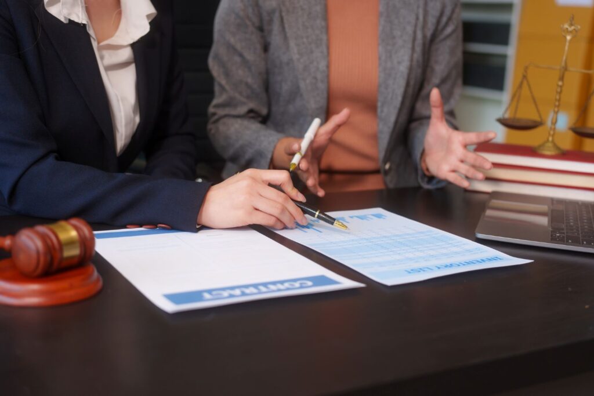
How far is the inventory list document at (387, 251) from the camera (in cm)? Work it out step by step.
Opposite edges: (275, 230), (531, 261)
True size ≈ 34.9 cm
Apparent size = √((531 - 275)² + (261 - 230)²) = 258 px
Focal length ≈ 650 px
Distance from the camera = focal length · true size / apparent size = 650 · 34.9 / 258 = 87.9 cm
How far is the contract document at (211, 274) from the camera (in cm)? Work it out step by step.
Opposite edges: (130, 283), (362, 285)
True size ≈ 27.0 cm
Apparent size = √((362 - 130)² + (285 - 283)²) = 232 px
Distance from the camera = focal length · true size / apparent size = 650 · 27.0 / 232 = 75.6 cm
